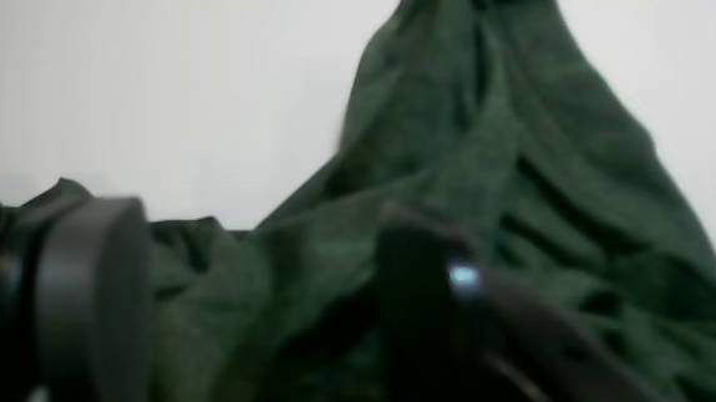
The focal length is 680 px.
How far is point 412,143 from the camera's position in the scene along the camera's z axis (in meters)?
0.227

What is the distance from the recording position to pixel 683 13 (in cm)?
23.8

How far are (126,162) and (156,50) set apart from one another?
5.7 centimetres

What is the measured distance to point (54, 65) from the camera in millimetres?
353

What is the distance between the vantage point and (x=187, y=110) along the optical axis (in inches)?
12.09

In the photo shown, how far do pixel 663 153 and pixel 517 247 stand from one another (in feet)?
0.173

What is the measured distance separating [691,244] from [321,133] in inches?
5.34

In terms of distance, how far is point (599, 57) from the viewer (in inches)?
9.54

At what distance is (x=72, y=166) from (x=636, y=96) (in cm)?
24.1

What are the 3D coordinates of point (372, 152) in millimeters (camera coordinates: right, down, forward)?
(4, -15, 229)

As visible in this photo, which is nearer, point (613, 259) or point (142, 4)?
point (613, 259)

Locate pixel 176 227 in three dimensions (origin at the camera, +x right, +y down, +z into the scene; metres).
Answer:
(-0.073, 0.010, 0.269)

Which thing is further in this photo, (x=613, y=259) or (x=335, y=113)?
(x=335, y=113)

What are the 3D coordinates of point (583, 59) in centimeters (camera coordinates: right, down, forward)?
(7.0, -4.3, 23.7)

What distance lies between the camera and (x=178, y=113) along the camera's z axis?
12.12 inches

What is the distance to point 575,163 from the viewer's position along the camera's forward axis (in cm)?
21.8

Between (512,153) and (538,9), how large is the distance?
57 millimetres

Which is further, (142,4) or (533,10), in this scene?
(142,4)

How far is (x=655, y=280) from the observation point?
194 mm

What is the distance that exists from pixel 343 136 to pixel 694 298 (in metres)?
0.121

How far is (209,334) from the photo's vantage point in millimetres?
225
